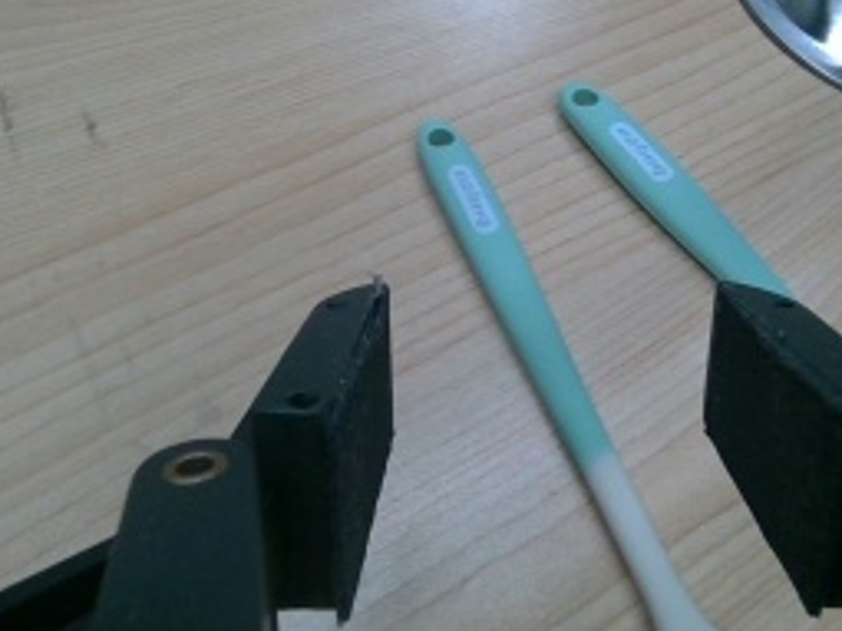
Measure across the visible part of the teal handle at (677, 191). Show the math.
Actual span ≈ 1.6 cm
Endpoints: (652, 217), (692, 177)
Apparent span = √((692 − 652)² + (217 − 177)²) = 57 px
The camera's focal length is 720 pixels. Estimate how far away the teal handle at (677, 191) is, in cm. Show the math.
Depth = focal length × actual span / apparent span = 720 × 1.6 / 57 = 20.2 cm
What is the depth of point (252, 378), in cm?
17.2
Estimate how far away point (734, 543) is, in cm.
15.7
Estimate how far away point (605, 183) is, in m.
0.209
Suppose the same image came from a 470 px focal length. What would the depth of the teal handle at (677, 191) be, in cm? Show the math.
Depth = focal length × actual span / apparent span = 470 × 1.6 / 57 = 13.2 cm
